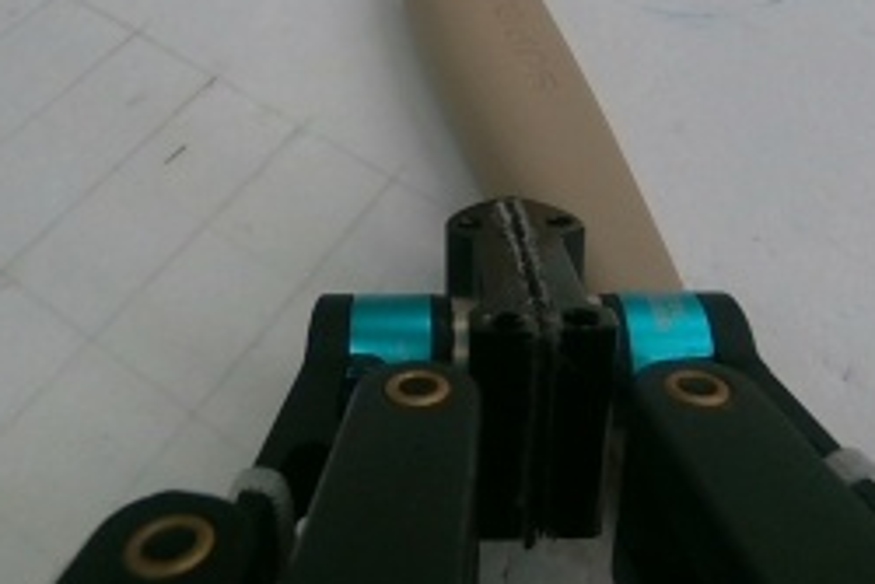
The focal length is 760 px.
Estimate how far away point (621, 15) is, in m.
0.147
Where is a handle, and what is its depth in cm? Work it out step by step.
Pixel: (512, 33)
Edges: (461, 132), (583, 71)
Span in the image = sqrt((583 - 461)^2 + (132 - 71)^2) = 136 px
True span ≈ 1.9 cm
Depth = focal length * true span / span in the image = 760 * 1.9 / 136 = 10.6 cm
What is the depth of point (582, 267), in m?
0.089
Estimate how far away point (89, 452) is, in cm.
10.1
